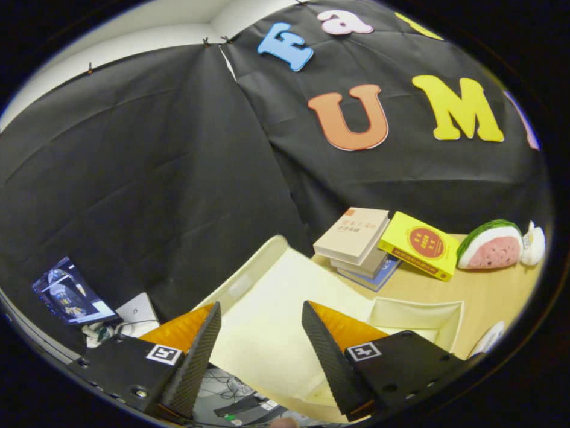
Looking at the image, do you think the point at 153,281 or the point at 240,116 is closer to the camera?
the point at 153,281

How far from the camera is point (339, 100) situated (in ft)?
2.180

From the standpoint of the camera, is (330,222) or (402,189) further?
(330,222)

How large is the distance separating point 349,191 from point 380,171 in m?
0.191

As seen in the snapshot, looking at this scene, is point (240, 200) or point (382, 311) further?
point (240, 200)

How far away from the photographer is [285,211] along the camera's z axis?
102.6 centimetres

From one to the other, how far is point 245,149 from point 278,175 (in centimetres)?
23.0

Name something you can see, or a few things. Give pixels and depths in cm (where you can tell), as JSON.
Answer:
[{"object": "watermelon toy", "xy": [490, 245]}, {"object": "white paper", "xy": [138, 311], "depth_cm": 55.3}, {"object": "small screen", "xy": [69, 294]}, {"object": "storage box", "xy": [284, 305]}, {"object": "yellow book", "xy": [421, 244], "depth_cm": 46.9}, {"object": "small white toy", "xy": [534, 244]}]

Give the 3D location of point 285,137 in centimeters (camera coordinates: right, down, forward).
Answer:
(0.8, -43.6, 90.6)

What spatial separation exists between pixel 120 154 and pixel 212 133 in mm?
429

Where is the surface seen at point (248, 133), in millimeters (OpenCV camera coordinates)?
(-170, -462, 878)

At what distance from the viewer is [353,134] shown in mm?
721

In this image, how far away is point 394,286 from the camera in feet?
1.519

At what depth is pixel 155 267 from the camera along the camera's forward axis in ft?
2.198

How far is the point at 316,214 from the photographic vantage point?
104.0 cm

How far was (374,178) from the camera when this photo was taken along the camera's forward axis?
0.767 m

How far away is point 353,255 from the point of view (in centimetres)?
52.3

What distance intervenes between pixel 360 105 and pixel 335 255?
0.673 m
